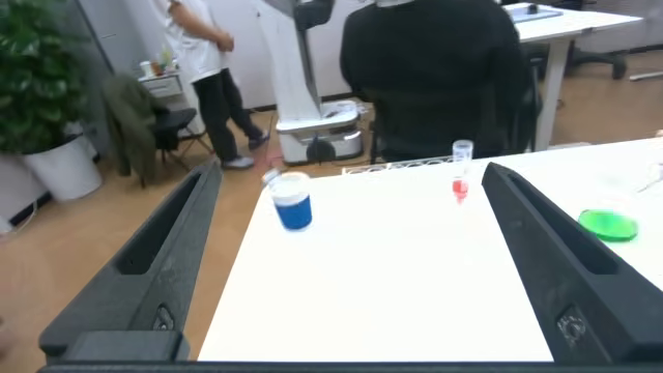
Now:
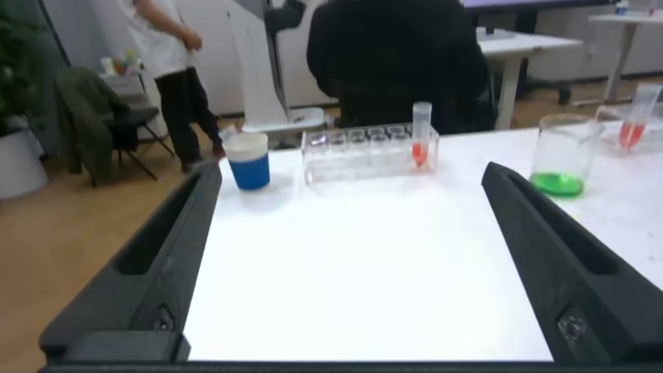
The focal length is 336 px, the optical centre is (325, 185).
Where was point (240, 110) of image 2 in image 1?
[274, 104]
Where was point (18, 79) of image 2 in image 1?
[70, 91]
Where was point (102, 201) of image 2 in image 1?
[150, 201]
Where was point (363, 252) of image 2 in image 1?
[405, 302]
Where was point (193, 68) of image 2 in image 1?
[226, 69]
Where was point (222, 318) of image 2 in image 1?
out of view
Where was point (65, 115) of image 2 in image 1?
[113, 122]
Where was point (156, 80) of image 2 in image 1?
[193, 84]
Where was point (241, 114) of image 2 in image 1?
[275, 108]
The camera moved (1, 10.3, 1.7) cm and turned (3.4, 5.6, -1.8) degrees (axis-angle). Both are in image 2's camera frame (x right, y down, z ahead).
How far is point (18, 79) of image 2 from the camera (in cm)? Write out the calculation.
Match in image 1: (70, 91)
Lens distortion: small
Without the rotation = (70, 91) rotated by (-3.4, -5.6, 1.8) degrees = (22, 96)
Shift in y = 96 - 79 = 17 px
Pixels from centre = 96 - 185 = -89 px
Depth = (focal length * move down - pixels from centre * move ahead) / shift = (336 * 10.3 - (-89) * 1.7) / 17 = (3460.8 - (-151.3)) / 17 = 3612.1 / 17 = 212.5 cm
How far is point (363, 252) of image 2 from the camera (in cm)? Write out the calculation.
Match in image 1: (405, 302)
Lens distortion: small
Without the rotation = (405, 302) rotated by (-3.4, -5.6, 1.8) degrees = (368, 325)
Shift in y = 325 - 252 = 73 px
Pixels from centre = 325 - 185 = 140 px
Depth = (focal length * move down - pixels from centre * move ahead) / shift = (336 * 10.3 - 140 * 1.7) / 73 = (3460.8 - 238) / 73 = 3222.8 / 73 = 44.1 cm
